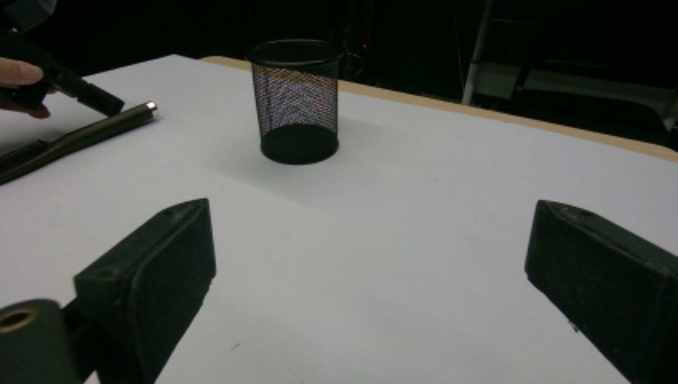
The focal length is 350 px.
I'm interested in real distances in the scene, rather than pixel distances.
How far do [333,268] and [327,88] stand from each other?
0.536 ft

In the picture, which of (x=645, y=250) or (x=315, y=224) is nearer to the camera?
(x=645, y=250)

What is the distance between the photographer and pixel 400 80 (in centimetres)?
203.1

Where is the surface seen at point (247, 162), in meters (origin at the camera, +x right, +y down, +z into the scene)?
(-0.090, -0.029, 0.345)

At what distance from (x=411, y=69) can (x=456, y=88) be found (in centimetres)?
27.5

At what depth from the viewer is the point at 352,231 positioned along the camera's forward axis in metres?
0.27

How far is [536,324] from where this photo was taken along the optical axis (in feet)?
0.66

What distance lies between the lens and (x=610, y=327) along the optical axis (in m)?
0.07

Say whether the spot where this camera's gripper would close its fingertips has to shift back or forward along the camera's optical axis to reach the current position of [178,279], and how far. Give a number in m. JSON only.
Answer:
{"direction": "back", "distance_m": 0.042}

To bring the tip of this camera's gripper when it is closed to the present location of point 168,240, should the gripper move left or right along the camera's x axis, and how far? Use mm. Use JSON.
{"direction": "left", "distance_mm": 41}

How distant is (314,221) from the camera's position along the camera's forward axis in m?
0.27

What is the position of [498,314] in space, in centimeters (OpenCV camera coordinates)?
(9.6, 7.4, 20.7)

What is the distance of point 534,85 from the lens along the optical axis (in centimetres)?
150.8

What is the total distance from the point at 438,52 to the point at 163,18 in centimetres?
129.7

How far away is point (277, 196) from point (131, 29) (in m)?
1.35

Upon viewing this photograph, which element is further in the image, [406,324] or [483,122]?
[483,122]

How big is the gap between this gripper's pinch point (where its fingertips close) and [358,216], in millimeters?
168

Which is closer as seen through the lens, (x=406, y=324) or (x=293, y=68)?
(x=406, y=324)

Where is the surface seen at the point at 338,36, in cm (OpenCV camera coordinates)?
(0.0, -85.4, 190.9)

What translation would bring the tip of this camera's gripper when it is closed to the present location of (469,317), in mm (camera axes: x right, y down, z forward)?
(69, 68, 92)

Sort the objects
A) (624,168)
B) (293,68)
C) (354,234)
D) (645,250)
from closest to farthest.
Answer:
1. (645,250)
2. (354,234)
3. (293,68)
4. (624,168)

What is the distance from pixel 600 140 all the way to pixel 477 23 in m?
1.46

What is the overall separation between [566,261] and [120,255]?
0.09 m

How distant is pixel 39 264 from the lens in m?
0.23

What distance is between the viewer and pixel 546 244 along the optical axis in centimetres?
8.5

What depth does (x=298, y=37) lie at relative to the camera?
68.29 inches

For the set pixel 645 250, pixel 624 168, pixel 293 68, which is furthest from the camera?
pixel 624 168
